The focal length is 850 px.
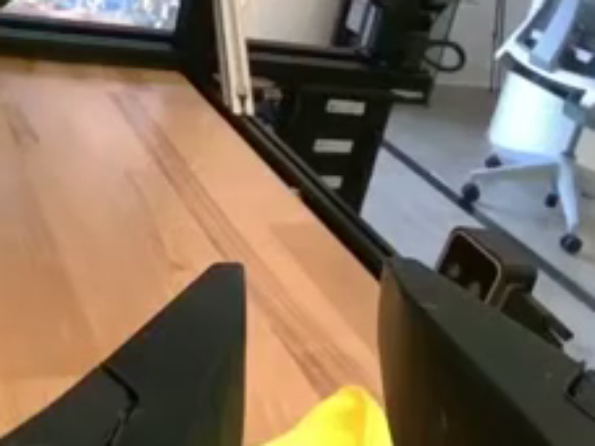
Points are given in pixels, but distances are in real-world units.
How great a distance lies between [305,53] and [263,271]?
41.9 centimetres

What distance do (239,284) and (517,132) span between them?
10.079ft

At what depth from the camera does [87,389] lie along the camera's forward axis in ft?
0.236

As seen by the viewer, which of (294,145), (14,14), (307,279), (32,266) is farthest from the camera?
(294,145)

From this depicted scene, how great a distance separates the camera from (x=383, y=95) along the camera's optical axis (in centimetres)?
90.0

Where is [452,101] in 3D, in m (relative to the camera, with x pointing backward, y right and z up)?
(-3.728, 0.666, 0.536)

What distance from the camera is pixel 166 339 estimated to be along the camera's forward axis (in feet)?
0.267

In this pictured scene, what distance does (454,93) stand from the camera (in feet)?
12.484

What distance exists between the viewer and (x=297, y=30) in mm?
3392

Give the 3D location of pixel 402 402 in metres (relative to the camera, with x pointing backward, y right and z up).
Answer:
(-0.095, 0.011, -0.019)

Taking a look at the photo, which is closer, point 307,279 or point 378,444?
point 378,444

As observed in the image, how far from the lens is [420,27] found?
0.882m

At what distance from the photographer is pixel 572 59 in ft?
8.275

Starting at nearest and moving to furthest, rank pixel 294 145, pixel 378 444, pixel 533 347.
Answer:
pixel 533 347, pixel 378 444, pixel 294 145

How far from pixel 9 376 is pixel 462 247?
24.6cm

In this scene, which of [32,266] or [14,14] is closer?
[32,266]

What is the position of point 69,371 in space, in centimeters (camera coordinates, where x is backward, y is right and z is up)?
(-37.9, -10.3, -6.6)

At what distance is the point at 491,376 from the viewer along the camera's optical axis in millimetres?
74

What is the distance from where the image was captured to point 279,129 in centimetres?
87.1

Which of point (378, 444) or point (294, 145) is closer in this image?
point (378, 444)

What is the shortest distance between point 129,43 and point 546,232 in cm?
207.6

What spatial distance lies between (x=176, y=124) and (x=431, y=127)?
8.887 ft

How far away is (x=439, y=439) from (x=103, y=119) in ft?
2.001
